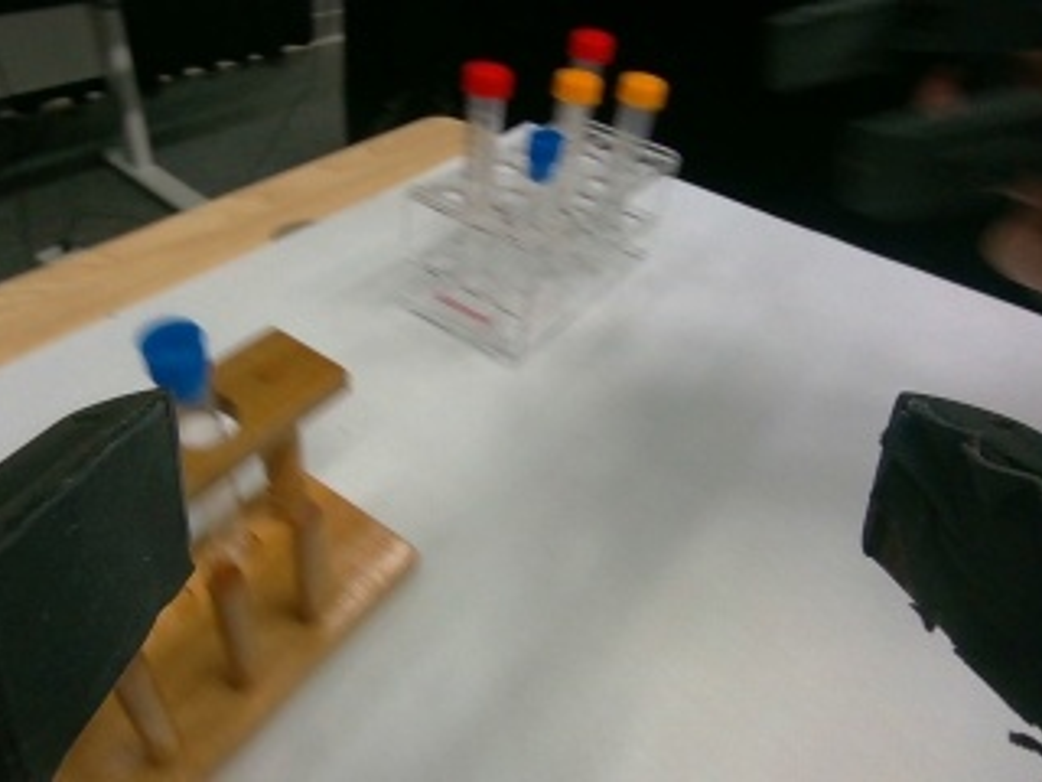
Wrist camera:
What's your best estimate of how long the blue cap at (174,337) is (mm)? Digits only.
22
What width must the gripper clear to close on the blue cap at (174,337) (mm)? Digits only.
14
Give the depth of the orange cap at (577,89) relative to the camera. Measure in mm. Digits only.
358
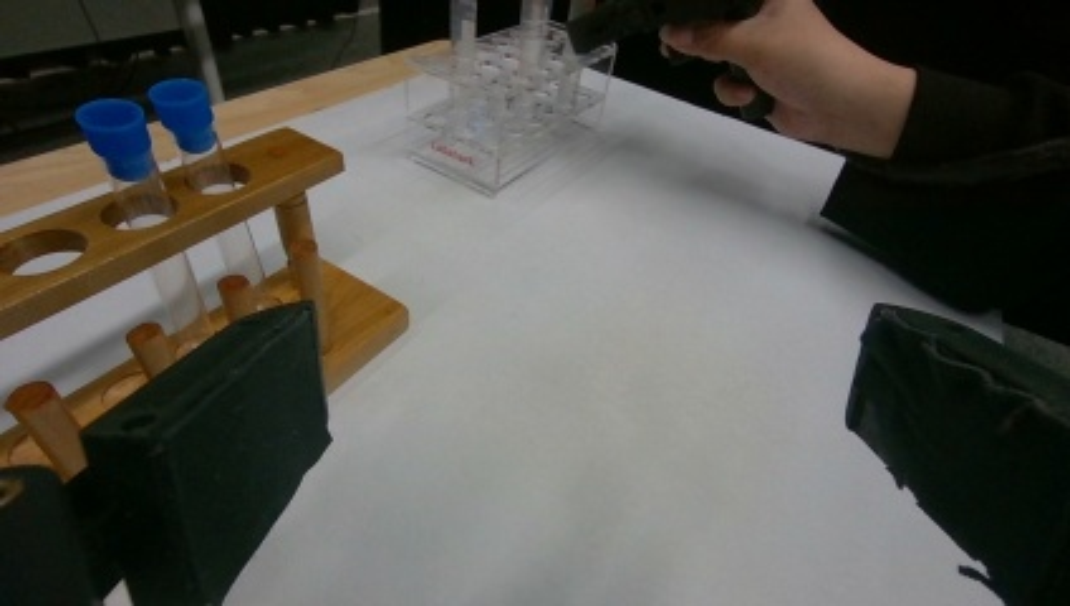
Give the depth of the wooden tube rack relative to the camera. Measure in mm. Digits only.
218
